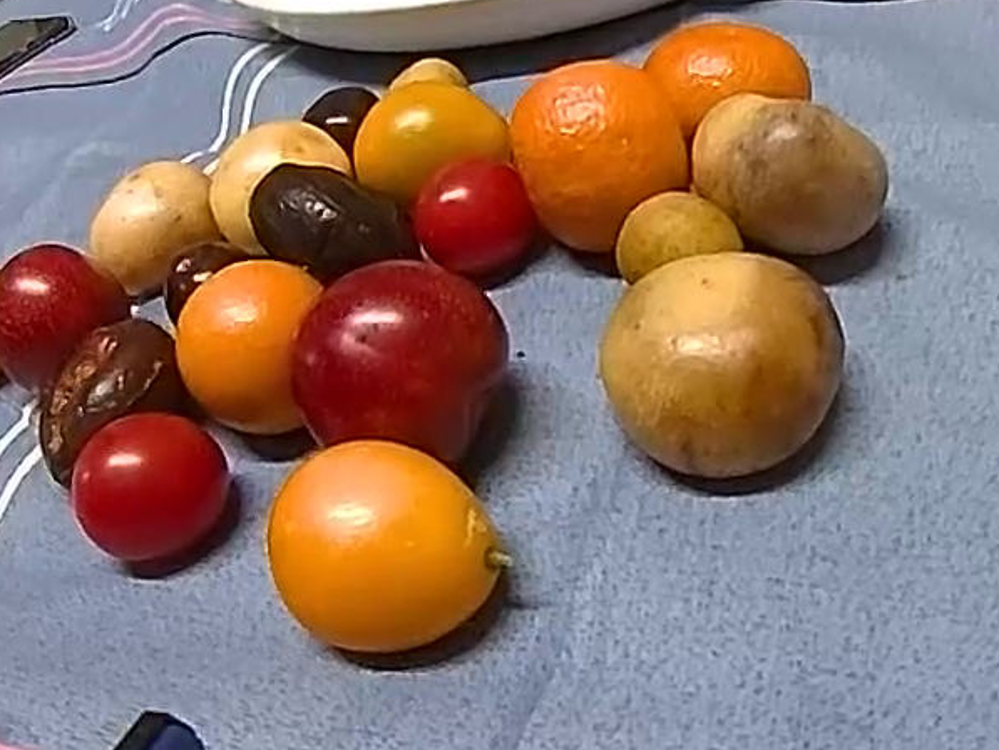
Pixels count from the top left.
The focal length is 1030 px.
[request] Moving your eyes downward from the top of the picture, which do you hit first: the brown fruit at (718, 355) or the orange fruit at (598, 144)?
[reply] the orange fruit
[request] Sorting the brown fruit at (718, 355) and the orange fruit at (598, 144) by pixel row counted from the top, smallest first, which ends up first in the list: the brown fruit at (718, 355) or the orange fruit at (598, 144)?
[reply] the orange fruit
